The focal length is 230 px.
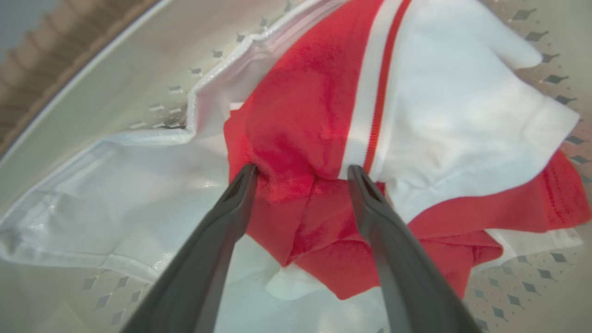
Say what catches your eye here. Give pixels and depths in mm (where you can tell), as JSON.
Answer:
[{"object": "white liner", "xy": [116, 199], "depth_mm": 110}, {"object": "clothing", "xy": [296, 106]}]

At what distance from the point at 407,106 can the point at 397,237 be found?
5.7 centimetres

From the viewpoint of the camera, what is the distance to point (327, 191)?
0.357ft

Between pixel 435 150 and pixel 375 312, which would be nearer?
pixel 435 150

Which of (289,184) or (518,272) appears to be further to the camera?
(518,272)

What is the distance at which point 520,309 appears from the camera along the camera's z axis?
130 millimetres

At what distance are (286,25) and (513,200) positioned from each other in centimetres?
13.9

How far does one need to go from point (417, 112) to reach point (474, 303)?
0.150 m

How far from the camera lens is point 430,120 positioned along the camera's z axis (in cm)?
9.7

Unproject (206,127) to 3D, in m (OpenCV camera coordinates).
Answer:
(-0.048, -0.016, 0.119)

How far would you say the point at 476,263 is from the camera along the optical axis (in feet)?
0.434

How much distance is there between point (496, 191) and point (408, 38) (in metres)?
0.082

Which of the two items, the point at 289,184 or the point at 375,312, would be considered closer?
the point at 289,184

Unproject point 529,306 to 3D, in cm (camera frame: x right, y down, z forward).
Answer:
(14.3, 9.1, 12.8)

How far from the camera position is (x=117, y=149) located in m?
0.098

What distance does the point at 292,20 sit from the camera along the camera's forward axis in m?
0.097

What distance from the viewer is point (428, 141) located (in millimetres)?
98

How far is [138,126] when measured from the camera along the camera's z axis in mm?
96
